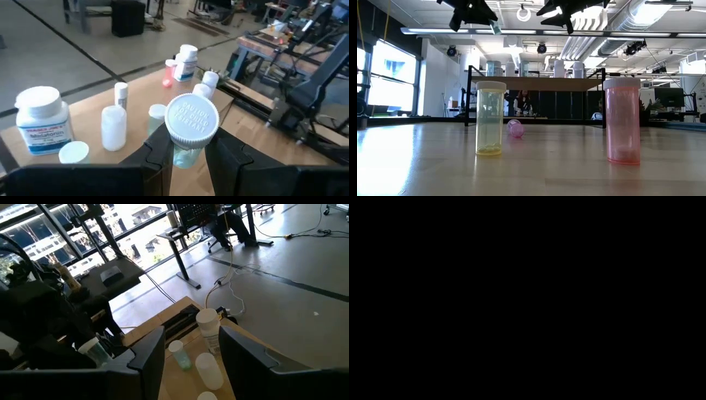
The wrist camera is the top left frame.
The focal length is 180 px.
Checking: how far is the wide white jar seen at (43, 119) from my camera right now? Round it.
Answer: Close to 8 inches.
